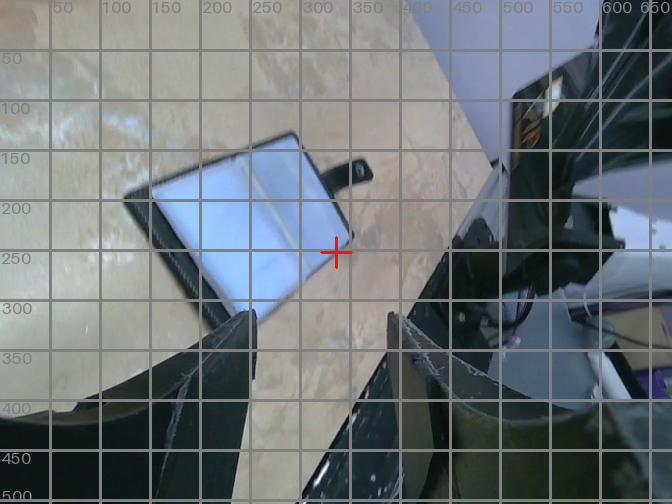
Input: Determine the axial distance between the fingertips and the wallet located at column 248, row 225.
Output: 112 millimeters
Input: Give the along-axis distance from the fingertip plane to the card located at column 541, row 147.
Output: 65 millimeters
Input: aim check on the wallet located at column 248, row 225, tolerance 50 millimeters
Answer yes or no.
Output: No
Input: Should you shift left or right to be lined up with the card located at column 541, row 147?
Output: Right
